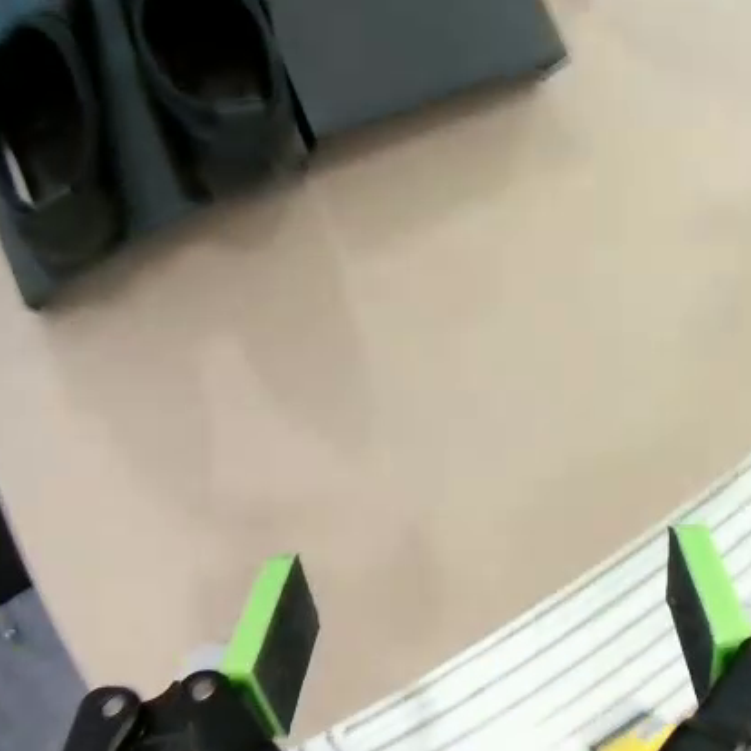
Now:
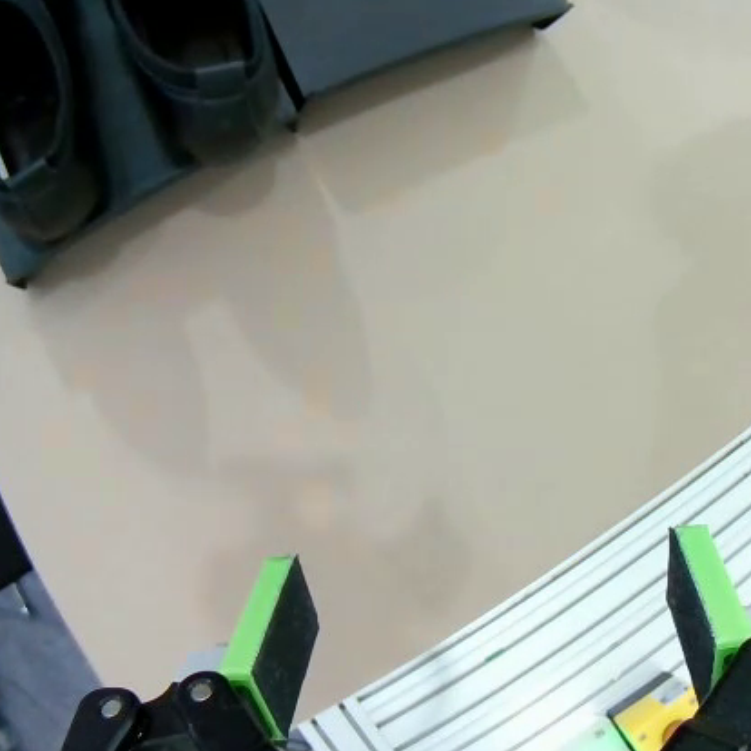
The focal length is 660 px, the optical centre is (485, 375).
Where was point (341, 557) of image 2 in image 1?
[337, 584]
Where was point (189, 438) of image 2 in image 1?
[192, 463]
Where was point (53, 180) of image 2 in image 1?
[73, 206]
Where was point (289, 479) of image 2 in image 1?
[288, 507]
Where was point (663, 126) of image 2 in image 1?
[655, 176]
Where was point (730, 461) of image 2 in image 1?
[714, 502]
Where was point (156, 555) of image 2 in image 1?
[156, 576]
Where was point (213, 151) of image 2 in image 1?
[229, 187]
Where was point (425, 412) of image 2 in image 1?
[422, 446]
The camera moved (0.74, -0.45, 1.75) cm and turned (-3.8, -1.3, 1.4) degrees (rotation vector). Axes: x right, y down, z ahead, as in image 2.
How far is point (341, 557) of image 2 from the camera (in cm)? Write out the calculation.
In image 1: (337, 584)
Lens distortion: too large to triangulate
Depth by eye ~ 40.8 cm
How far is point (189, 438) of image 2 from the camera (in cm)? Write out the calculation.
In image 1: (192, 463)
Lens distortion: too large to triangulate
Depth by eye ~ 39.5 cm
